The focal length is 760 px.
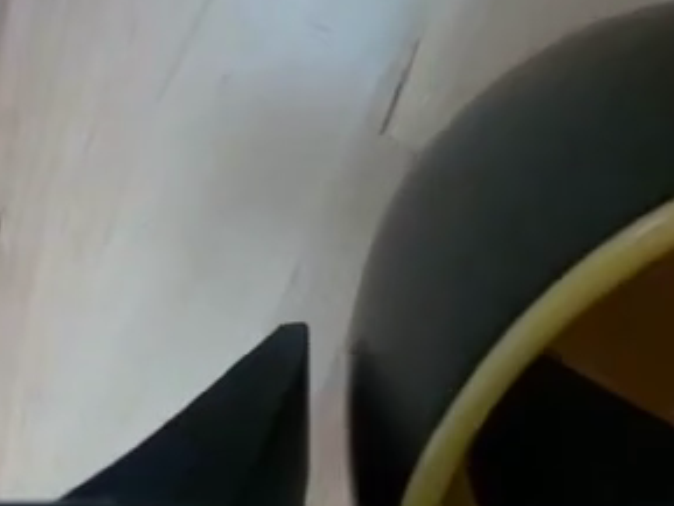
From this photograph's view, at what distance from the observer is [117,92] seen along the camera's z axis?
168mm

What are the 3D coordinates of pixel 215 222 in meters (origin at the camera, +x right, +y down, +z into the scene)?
(-0.028, -0.007, 0.173)

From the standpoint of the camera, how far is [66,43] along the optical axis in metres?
0.166

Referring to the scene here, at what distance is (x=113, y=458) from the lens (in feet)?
0.637

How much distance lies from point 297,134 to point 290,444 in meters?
0.094

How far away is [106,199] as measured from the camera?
0.574 feet

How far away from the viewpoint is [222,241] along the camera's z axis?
17.4 cm

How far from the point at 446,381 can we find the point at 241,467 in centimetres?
2.4

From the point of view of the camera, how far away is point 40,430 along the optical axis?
19.5cm

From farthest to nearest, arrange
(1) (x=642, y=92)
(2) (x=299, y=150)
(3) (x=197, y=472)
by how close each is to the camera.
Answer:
(2) (x=299, y=150) > (1) (x=642, y=92) > (3) (x=197, y=472)

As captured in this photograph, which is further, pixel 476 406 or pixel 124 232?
pixel 124 232

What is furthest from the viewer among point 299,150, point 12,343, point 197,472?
point 12,343

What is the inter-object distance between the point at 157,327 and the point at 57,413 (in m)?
0.039

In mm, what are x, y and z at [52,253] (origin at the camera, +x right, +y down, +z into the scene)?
(-69, 0, 181)

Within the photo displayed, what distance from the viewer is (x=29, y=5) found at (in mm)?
165

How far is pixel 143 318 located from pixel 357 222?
5.8 cm

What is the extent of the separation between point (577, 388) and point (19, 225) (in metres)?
0.143

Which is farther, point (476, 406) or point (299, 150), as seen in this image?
point (299, 150)

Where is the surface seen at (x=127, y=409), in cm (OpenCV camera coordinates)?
(-5.3, 3.9, 19.0)

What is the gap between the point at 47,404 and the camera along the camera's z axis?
19.3cm

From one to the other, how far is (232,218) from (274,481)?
0.105 m

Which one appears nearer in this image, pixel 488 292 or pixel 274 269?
pixel 488 292

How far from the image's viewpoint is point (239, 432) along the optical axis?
72 millimetres
